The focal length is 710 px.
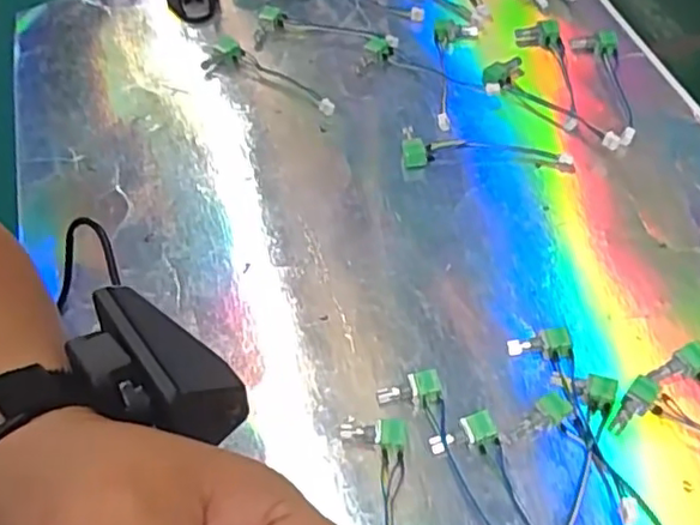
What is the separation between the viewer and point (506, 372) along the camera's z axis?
0.319 metres

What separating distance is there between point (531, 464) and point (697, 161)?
0.207 m

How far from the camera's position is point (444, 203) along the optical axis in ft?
1.259

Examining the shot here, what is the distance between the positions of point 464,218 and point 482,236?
0.014 m

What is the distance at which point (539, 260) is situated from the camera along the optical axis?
0.357m

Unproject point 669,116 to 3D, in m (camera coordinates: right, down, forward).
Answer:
(0.185, -0.084, 0.411)

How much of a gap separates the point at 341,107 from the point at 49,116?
6.90 inches

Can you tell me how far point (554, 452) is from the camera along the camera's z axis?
29.4 cm

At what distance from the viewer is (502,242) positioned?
0.366m

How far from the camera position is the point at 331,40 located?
464 millimetres

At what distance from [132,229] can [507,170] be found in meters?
0.205

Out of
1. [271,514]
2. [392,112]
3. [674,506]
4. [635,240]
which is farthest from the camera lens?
[392,112]

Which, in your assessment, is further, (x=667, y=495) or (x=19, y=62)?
(x=19, y=62)

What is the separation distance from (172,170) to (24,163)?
0.087m

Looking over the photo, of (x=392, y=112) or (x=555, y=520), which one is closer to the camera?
(x=555, y=520)

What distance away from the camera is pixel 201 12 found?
1.609 feet

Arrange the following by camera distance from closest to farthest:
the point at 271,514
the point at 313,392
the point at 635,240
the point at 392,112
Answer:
the point at 271,514 < the point at 313,392 < the point at 635,240 < the point at 392,112

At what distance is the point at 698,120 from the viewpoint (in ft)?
1.329

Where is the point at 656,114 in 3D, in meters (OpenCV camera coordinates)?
(0.179, -0.086, 0.415)

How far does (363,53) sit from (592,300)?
21.3 cm

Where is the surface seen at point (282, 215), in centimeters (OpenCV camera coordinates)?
(-3.6, -2.5, 38.2)

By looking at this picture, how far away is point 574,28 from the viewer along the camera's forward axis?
47.2 cm

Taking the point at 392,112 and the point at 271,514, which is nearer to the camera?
the point at 271,514
